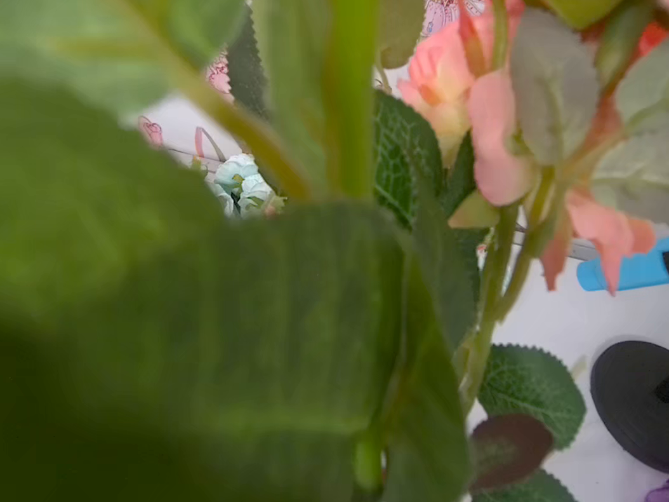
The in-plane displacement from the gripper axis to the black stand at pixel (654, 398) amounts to 0.270 metres to the right and 0.250 metres down.
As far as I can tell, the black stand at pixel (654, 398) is 0.403 metres from the camera.
